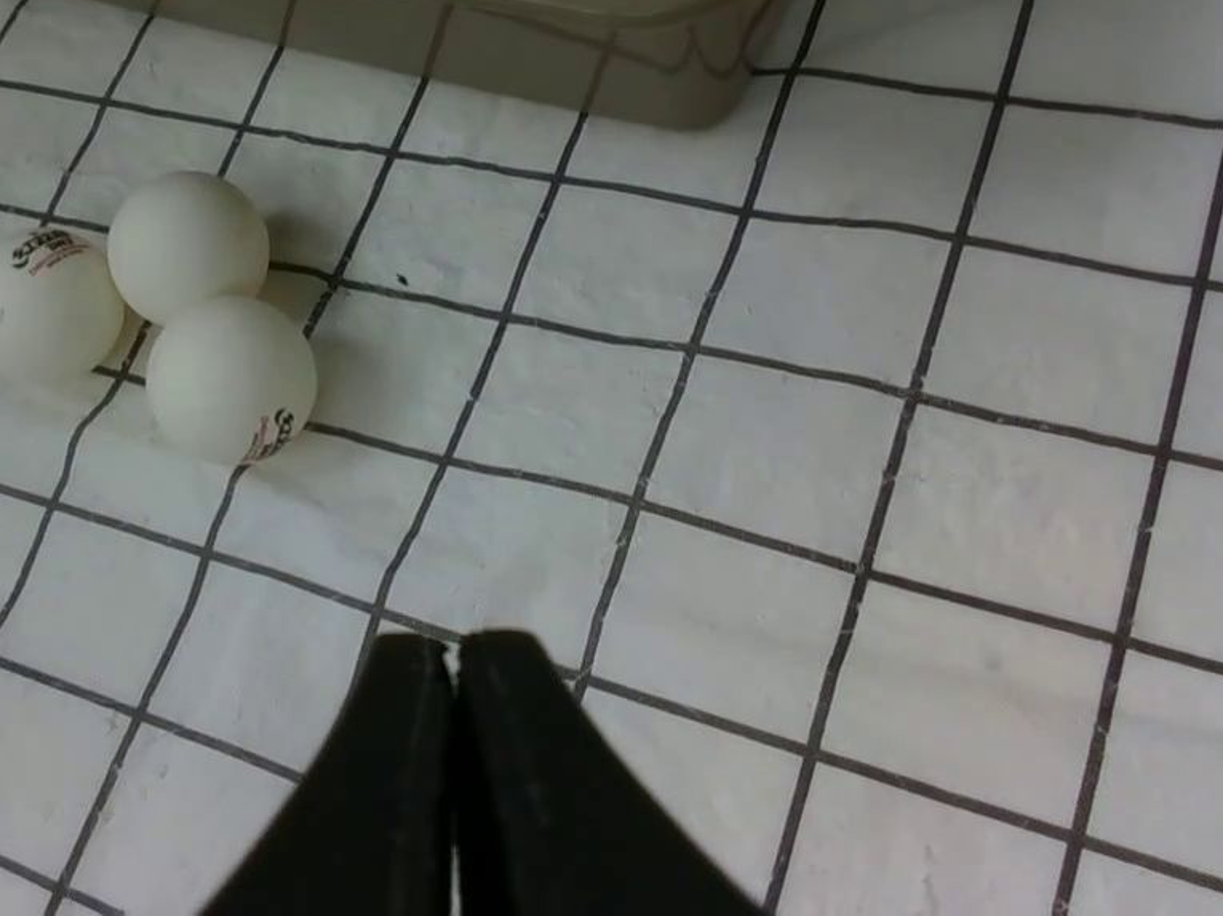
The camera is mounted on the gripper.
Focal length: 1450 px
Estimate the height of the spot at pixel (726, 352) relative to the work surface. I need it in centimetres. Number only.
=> 0.0
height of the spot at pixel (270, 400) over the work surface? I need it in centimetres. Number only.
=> 2.5
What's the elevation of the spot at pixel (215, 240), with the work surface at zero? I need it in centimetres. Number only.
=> 3.0
